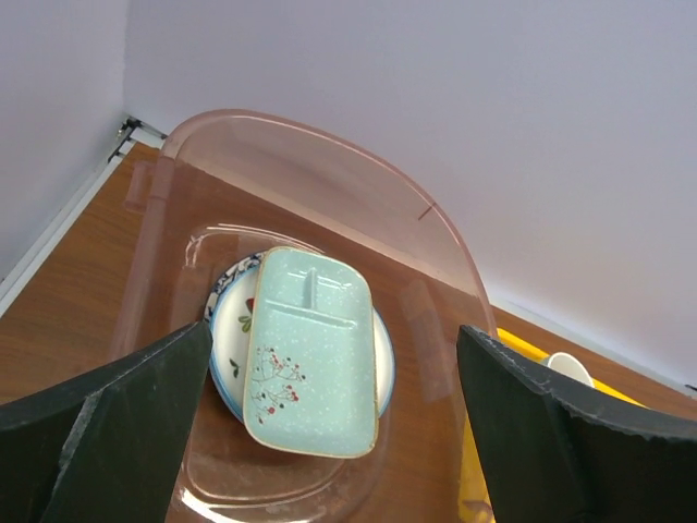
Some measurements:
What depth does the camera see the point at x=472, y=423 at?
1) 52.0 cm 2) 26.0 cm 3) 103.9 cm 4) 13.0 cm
4) 13.0 cm

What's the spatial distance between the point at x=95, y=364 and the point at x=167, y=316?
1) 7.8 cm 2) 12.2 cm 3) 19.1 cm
1) 7.8 cm

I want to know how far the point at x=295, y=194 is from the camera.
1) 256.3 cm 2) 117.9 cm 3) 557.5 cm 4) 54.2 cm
4) 54.2 cm

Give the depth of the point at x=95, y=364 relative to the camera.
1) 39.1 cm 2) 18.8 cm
1) 39.1 cm

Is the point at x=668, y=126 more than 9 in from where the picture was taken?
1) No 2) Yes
2) Yes

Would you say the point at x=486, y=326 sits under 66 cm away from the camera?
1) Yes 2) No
1) Yes

